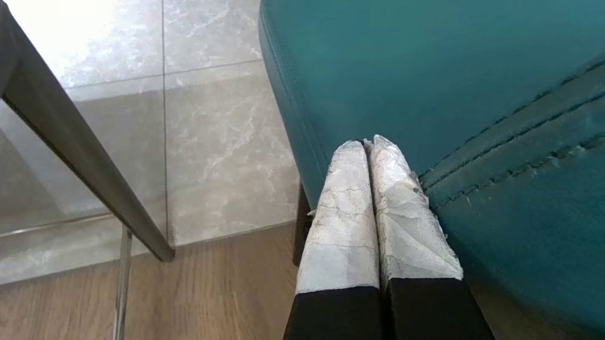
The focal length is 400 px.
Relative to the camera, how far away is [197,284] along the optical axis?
802mm

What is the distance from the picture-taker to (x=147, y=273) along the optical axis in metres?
0.817

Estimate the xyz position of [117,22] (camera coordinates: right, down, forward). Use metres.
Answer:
(-0.595, -0.476, 1.325)

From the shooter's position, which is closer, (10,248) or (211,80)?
(10,248)

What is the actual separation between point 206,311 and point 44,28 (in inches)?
42.86

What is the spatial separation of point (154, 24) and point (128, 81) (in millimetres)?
281

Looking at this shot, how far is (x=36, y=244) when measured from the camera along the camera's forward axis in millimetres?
854

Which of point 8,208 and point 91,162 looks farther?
point 8,208

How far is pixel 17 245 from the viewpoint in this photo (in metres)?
0.853

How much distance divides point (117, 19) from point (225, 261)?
0.953 metres

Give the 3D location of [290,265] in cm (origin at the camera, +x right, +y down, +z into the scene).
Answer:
(-2.2, 19.9, 82.4)

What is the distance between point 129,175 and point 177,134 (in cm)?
15.7

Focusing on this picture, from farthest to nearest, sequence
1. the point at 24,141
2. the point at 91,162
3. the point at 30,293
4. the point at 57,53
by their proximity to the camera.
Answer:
the point at 57,53 > the point at 24,141 > the point at 30,293 > the point at 91,162

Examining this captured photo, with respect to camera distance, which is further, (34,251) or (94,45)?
(94,45)

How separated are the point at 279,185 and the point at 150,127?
385 millimetres

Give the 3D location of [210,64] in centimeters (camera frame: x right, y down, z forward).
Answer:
(-27.0, -31.2, 120.0)

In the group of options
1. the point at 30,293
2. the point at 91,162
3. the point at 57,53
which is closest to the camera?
the point at 91,162

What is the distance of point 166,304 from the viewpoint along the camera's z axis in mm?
780

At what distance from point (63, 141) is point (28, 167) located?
2.006ft

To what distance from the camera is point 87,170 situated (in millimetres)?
528

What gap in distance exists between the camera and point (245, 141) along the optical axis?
1.023 metres

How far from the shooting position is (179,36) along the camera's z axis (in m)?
1.284

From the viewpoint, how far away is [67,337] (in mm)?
745
